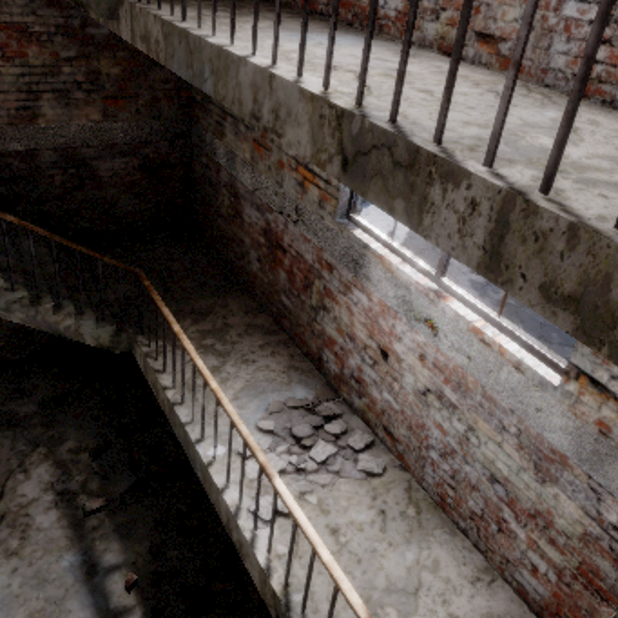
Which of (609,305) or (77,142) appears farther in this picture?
(77,142)

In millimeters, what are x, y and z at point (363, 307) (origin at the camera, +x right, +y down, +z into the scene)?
(515, -35, 5435)

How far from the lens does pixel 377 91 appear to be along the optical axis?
2.75m

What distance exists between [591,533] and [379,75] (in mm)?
3148

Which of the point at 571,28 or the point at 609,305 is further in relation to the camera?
the point at 571,28

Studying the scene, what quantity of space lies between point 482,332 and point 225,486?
8.29ft

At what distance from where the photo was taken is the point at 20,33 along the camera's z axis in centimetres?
650

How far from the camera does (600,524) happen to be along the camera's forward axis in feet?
12.2

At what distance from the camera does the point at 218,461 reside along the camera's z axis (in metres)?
5.28

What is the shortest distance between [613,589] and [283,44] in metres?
4.03

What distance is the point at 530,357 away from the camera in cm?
399

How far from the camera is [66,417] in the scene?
26.0 ft

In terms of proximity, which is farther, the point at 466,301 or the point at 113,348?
the point at 113,348

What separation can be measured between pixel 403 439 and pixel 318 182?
101 inches

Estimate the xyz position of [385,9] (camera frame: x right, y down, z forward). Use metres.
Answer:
(0.59, -2.31, 4.31)

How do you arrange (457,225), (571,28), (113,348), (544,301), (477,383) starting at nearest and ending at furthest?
(544,301) < (457,225) < (571,28) < (477,383) < (113,348)

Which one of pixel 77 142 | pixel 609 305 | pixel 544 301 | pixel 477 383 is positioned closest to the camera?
pixel 609 305

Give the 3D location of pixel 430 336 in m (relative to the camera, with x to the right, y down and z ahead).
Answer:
(0.99, 0.20, 4.71)

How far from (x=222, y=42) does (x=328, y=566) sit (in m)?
3.25

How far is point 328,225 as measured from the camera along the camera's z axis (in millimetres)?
5637

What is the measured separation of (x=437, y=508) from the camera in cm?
511

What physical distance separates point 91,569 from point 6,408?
2.82 metres

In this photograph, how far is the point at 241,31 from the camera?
12.5 ft
